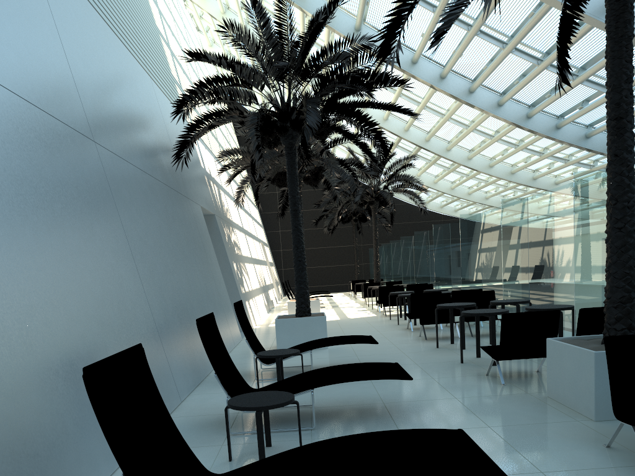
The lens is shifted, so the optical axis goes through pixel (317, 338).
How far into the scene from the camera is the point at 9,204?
4.01 metres

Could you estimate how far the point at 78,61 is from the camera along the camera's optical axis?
665cm

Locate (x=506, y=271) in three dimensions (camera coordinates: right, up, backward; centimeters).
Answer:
(364, 129, -1042)

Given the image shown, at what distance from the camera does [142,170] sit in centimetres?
823

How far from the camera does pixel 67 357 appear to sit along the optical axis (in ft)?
13.8

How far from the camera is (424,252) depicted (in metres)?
18.8

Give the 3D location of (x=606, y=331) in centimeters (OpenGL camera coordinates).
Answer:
(291, 7, -545)

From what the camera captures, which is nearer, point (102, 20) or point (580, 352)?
point (580, 352)

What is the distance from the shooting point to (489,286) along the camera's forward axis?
12766 mm

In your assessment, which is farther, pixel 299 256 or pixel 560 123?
pixel 560 123

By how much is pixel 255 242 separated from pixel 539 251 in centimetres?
1717

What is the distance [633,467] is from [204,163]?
14057 millimetres

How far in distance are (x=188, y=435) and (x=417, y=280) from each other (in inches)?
578

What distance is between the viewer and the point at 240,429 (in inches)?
214

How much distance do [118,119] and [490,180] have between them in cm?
2140

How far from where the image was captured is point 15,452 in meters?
3.24

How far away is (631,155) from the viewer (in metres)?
5.15

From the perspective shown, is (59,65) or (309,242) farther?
(309,242)

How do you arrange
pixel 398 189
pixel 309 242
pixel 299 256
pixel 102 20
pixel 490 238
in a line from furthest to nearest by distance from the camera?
pixel 309 242
pixel 398 189
pixel 490 238
pixel 299 256
pixel 102 20

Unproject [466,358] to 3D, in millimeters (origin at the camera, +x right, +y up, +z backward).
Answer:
(2349, -316, -8553)

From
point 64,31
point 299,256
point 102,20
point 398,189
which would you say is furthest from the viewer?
point 398,189

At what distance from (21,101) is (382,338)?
8.15 m

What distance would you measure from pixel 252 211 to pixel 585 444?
26.2 m
